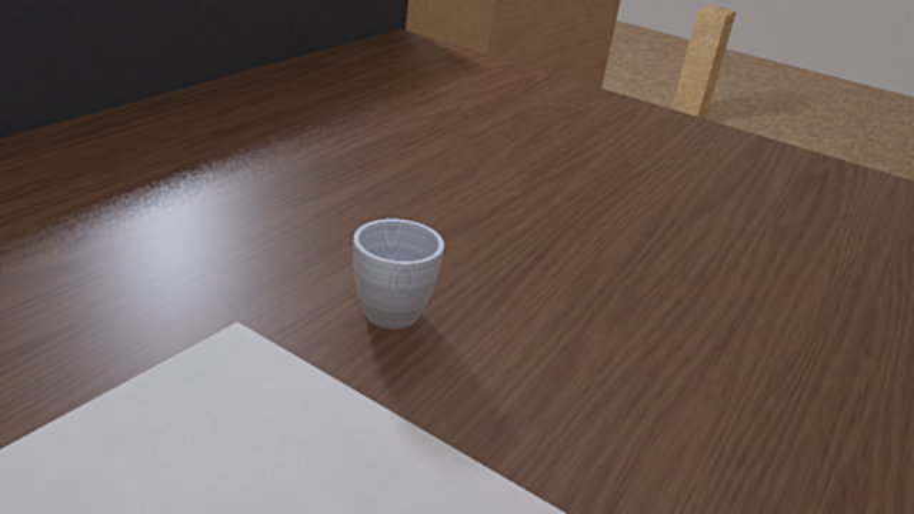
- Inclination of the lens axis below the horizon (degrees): 30°
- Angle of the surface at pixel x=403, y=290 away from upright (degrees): 7°
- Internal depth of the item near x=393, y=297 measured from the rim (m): 0.05m
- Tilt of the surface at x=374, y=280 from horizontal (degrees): 84°
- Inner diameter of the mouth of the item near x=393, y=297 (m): 0.05m
